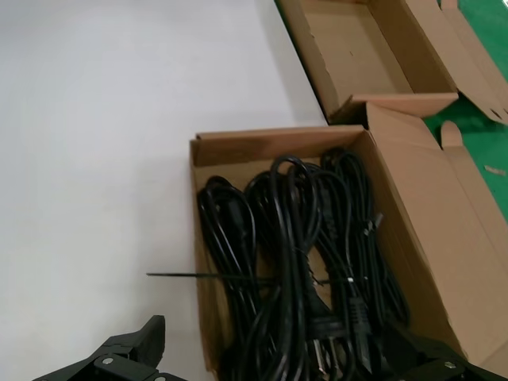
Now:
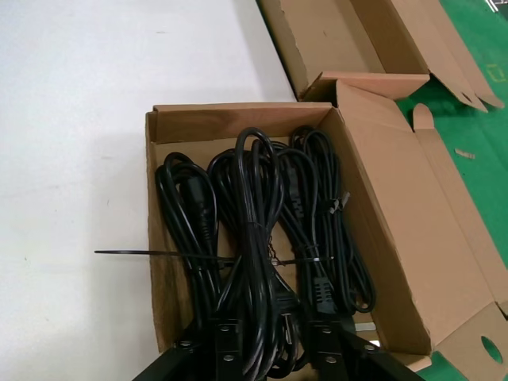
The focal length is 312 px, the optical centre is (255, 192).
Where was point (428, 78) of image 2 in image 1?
[456, 97]
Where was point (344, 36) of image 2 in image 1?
[370, 55]
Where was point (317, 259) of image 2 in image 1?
[351, 279]
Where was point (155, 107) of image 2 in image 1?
[197, 135]
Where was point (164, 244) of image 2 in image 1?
[207, 265]
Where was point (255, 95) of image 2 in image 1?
[286, 117]
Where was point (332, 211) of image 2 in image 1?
[366, 232]
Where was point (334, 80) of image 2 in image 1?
[364, 102]
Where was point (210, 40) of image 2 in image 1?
[243, 65]
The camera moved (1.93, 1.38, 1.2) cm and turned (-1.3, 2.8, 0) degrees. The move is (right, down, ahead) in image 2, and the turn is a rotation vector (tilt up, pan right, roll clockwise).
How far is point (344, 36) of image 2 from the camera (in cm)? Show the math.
Match in image 1: (370, 55)
Lens distortion: small
Without the rotation = (370, 55) rotated by (1.3, -2.8, 0) degrees = (354, 49)
Parallax in y = 49 - 36 = 13 px
Pixels from centre = 49 - 192 = -143 px
Depth = (focal length * move down - pixels from centre * move ahead) / parallax = (312 * 1.38 - (-143) * 1.2) / 13 = (430.56 - (-171.6)) / 13 = 602.16 / 13 = 46.3 cm
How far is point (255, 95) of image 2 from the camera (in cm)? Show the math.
Match in image 1: (286, 117)
Lens distortion: small
Without the rotation = (286, 117) rotated by (1.3, -2.8, 0) degrees = (271, 110)
Parallax in x = 271 - 255 = 16 px
Pixels from centre = 271 - 255 = 16 px
Depth = (focal length * move right - pixels from centre * move ahead) / parallax = (312 * 1.93 - 16 * 1.2) / 16 = (602.16 - 19.2) / 16 = 582.96 / 16 = 36.4 cm
